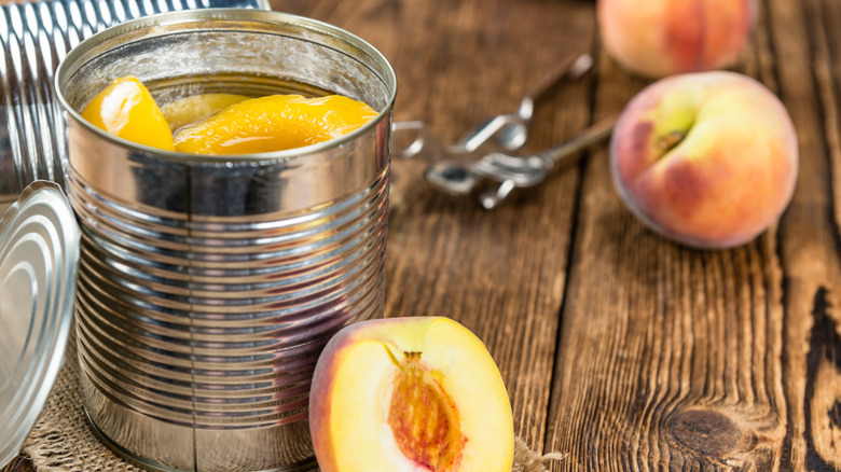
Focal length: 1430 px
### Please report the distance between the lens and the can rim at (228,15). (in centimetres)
42.6 centimetres

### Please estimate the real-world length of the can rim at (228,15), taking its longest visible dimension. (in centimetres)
9.9 centimetres

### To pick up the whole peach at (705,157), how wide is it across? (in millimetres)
71 millimetres

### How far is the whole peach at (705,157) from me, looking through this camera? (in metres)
0.530 metres

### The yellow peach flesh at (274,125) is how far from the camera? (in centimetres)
41.6 centimetres

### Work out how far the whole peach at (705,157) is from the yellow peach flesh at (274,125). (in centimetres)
18.7 centimetres

